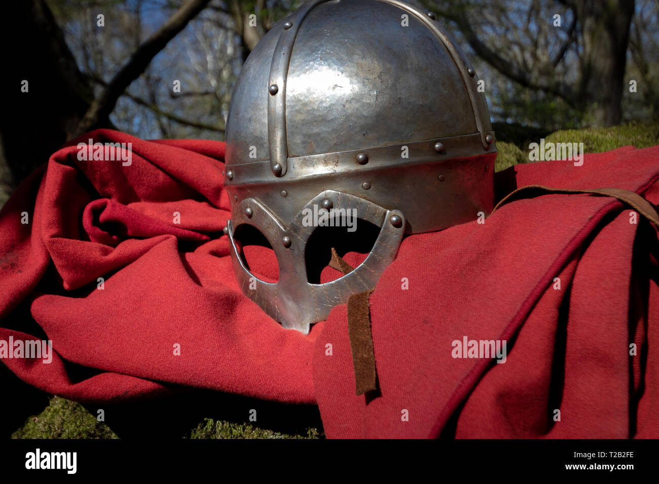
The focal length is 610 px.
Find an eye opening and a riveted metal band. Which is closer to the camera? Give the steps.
Eye opening: pixel (342, 246), depth ≈ 54.7 cm
Riveted metal band: pixel (353, 157), depth ≈ 48.0 cm
Comparison: 48.0 < 54.7
Answer: riveted metal band
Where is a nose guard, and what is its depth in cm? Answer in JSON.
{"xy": [292, 264], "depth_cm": 50.5}
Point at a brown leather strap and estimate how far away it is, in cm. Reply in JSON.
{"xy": [358, 332], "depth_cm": 43.8}
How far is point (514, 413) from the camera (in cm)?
39.1
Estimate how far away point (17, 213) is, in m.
0.588
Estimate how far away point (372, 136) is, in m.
0.478
